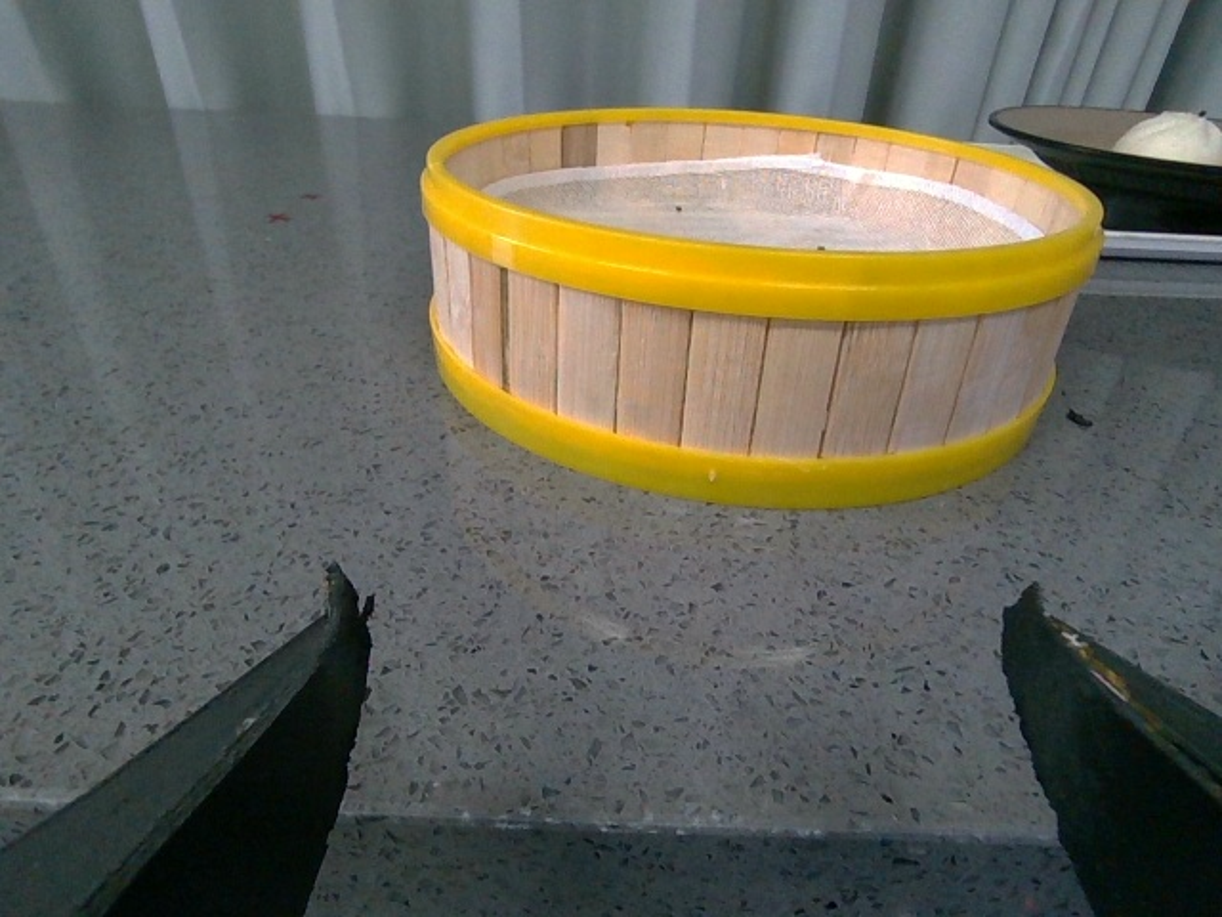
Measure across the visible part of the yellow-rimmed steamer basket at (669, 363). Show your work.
Actual size ≈ 17.8 cm
Opposite edges: (435, 282), (1061, 335)
Size in pixels = √((1061 − 435)² + (335 − 282)²) = 628 px
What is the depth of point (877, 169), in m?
0.334
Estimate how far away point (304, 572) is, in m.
0.171
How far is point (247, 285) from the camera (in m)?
0.325
